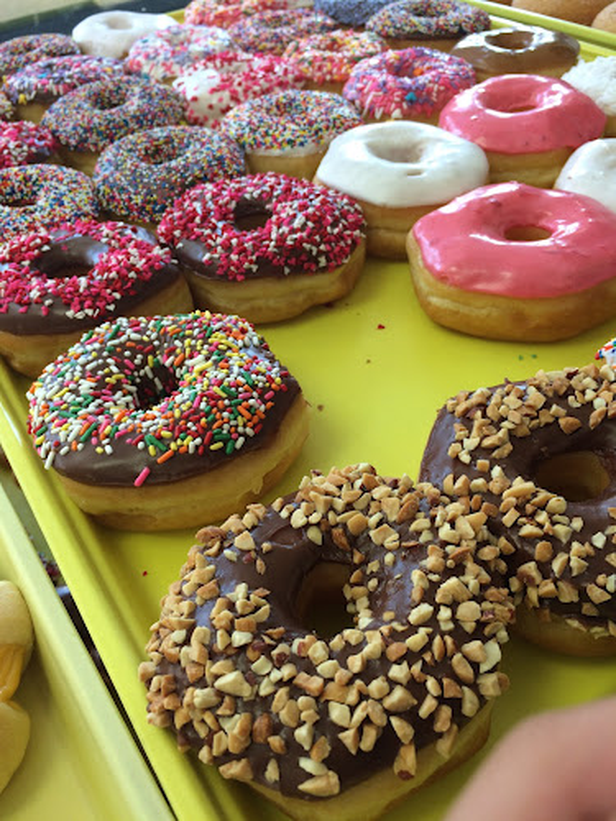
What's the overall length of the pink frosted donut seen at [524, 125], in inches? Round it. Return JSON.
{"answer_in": 3}
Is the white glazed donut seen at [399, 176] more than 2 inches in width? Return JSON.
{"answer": true}
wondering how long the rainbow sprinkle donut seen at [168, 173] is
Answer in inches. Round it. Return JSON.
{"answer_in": 3}
